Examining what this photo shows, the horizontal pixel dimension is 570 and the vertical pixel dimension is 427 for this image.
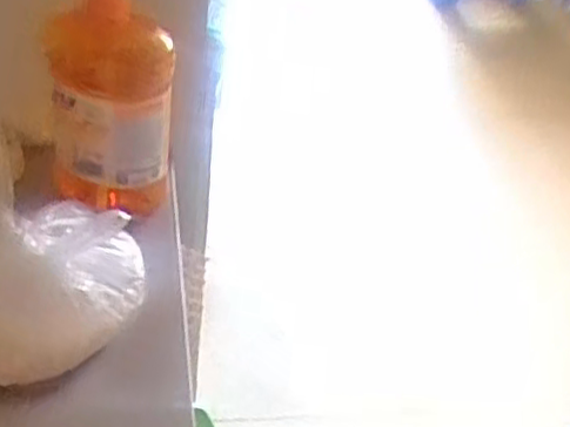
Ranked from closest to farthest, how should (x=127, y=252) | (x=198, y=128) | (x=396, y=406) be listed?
(x=127, y=252)
(x=198, y=128)
(x=396, y=406)

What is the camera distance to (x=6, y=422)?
0.663 metres

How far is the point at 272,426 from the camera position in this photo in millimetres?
1377

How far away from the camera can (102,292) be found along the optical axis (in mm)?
625

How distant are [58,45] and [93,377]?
0.283 meters

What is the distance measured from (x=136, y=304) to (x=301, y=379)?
84.1 centimetres

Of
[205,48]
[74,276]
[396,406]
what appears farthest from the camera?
[396,406]

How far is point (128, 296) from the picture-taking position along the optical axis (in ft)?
2.152

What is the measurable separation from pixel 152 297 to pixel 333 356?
72.4 cm

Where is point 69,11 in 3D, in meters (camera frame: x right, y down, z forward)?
(-0.175, -0.165, 0.638)

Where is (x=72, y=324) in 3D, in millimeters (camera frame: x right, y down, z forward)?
(-169, 88, 620)

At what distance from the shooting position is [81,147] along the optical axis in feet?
2.289

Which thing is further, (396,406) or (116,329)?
(396,406)

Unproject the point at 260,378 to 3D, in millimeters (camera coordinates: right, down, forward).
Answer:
(-47, 316, 1514)

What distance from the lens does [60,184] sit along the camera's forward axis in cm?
74.4

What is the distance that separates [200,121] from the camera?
3.072 ft

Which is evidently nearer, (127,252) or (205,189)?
(127,252)

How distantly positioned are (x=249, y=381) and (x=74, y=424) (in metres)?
0.862

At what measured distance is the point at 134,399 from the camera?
2.242 ft

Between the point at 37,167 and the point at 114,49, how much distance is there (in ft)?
0.867

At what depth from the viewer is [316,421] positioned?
1390 millimetres

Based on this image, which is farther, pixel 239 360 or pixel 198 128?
pixel 239 360

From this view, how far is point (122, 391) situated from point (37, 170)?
0.984 ft
